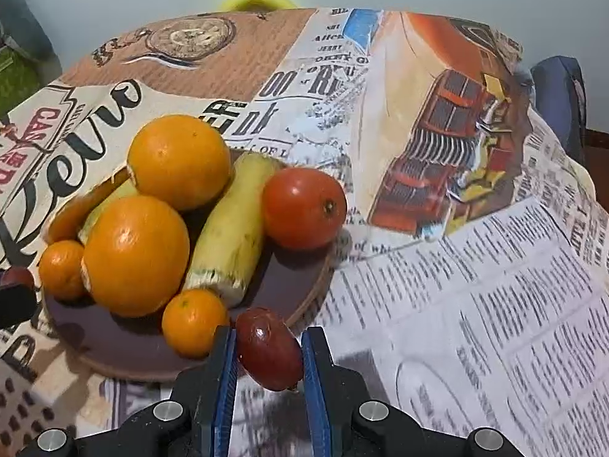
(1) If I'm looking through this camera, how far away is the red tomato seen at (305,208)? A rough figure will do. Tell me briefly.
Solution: That's 197 mm.
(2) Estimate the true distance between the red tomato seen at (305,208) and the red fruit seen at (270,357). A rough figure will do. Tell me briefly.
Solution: That's roughly 101 mm.
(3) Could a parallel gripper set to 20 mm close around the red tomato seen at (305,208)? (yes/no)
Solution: No.
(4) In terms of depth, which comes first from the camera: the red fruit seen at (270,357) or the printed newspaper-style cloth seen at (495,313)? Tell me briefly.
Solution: That would be the red fruit.
